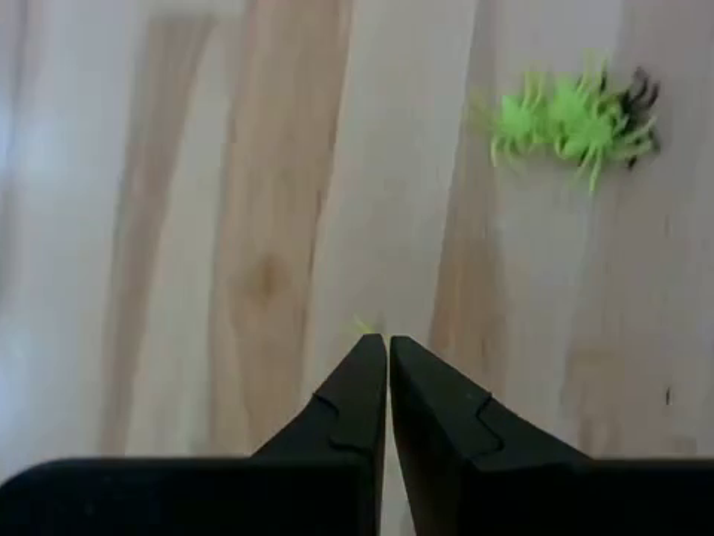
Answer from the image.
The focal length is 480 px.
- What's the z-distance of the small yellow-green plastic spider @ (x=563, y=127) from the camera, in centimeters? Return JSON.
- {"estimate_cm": 15.7}
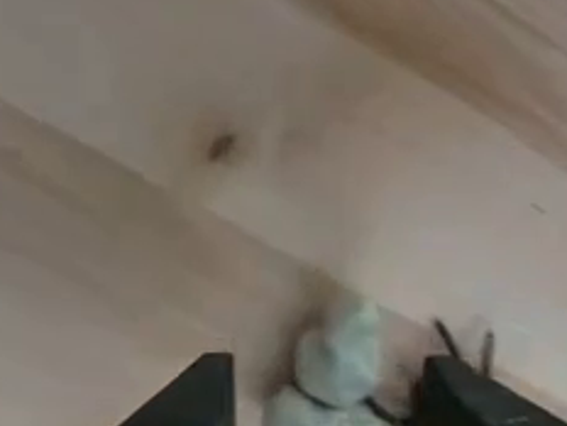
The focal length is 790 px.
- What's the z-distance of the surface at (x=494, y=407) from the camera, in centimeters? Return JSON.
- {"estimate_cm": 8.7}
